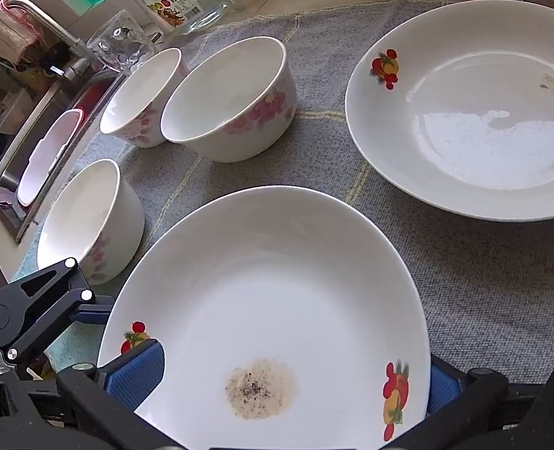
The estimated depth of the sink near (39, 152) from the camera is 67.6 centimeters.
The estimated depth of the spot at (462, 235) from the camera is 17.6 centimeters.
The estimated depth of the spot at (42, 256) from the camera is 28.9 centimeters.
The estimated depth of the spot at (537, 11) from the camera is 18.0 centimeters.
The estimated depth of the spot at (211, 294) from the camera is 18.8 centimeters.
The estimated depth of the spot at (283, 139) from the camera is 27.8 centimeters.
